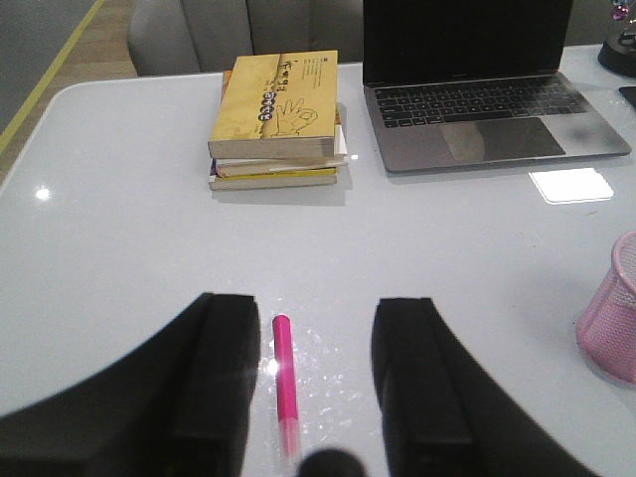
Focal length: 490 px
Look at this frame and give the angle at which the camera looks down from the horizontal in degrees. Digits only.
46
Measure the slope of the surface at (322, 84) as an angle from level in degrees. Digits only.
3
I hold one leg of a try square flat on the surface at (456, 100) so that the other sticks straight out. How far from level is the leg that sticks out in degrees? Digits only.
90
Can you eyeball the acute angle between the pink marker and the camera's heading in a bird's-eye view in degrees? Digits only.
4
